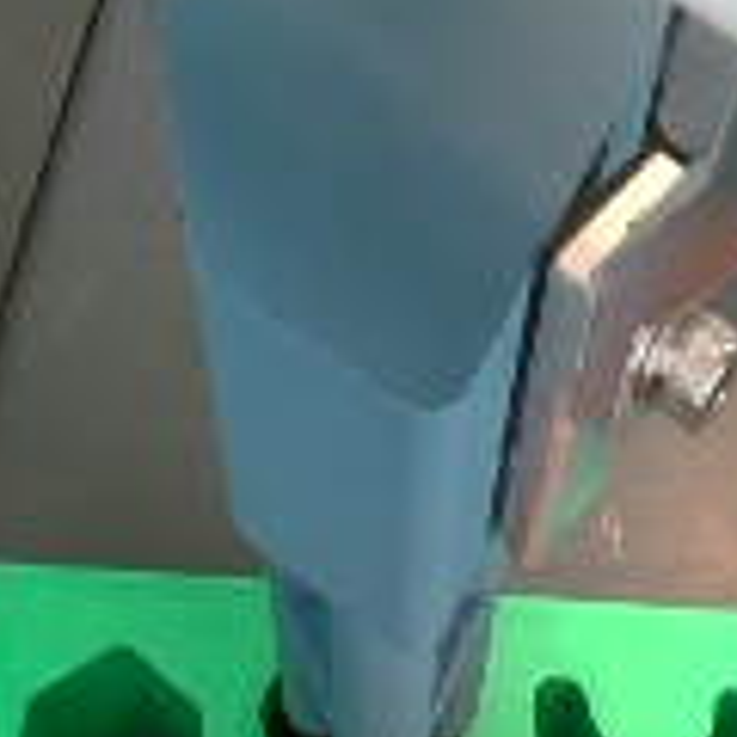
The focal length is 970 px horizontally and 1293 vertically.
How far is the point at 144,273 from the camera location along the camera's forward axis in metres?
0.377

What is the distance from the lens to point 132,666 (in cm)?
26.2

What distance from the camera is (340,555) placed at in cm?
12.8

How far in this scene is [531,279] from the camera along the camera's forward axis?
11.7 centimetres

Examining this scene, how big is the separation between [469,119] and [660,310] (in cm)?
3.1

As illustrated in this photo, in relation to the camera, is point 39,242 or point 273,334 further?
point 39,242

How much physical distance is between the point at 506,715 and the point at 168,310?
184 mm

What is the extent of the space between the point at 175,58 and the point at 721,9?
8.0cm

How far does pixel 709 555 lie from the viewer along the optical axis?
333 mm

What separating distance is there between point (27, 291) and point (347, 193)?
28.2 cm

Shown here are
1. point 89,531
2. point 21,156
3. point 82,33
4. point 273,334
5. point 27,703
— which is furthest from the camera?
point 82,33

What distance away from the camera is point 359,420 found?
10.9cm

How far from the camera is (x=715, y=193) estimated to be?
10.7 centimetres

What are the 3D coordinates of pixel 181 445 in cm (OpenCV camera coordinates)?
(-6.7, 2.1, 34.3)

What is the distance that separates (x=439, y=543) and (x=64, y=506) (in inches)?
9.44

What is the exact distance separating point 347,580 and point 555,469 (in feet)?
0.099

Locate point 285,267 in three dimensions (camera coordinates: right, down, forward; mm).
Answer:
(-10, -9, 114)

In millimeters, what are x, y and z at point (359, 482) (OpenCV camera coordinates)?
(-1, 10, 116)

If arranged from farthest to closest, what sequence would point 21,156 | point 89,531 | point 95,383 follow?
1. point 21,156
2. point 95,383
3. point 89,531

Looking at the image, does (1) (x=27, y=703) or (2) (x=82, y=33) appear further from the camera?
(2) (x=82, y=33)

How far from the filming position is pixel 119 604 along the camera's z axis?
0.261m

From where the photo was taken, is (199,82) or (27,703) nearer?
(199,82)

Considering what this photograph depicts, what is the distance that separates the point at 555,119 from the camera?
12.9cm
